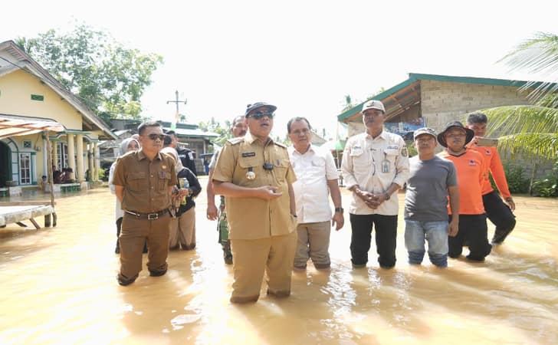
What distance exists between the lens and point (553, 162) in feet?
42.3

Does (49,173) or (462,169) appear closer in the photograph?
(462,169)

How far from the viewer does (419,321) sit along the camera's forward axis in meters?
3.10

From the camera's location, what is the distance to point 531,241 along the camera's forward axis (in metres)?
6.00

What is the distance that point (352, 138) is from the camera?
4656 millimetres

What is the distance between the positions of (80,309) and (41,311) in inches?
14.2

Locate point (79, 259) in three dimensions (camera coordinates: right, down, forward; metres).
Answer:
(-2.87, 1.25, 5.59)

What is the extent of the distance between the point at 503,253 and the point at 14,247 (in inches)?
304

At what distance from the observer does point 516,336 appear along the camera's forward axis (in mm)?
2811

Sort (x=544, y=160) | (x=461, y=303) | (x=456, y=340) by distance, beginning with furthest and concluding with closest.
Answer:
(x=544, y=160) → (x=461, y=303) → (x=456, y=340)

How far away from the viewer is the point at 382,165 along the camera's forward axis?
4.31 meters

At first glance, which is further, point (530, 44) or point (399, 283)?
point (530, 44)

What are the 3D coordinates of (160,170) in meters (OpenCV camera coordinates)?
(-1.30, -0.02, 4.27)

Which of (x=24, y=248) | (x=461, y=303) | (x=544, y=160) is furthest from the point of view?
(x=544, y=160)

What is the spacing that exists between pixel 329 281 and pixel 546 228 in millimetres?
5102

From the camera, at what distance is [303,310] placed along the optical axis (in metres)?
3.39

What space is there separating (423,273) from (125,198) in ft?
11.1

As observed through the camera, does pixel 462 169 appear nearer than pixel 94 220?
Yes

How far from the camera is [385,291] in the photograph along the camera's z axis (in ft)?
12.5

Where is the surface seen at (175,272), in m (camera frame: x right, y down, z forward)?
(-1.25, 1.22, 4.73)

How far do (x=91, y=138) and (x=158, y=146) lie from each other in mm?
20297

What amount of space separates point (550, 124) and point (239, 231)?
32.9ft

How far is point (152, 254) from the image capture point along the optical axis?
4.45 meters
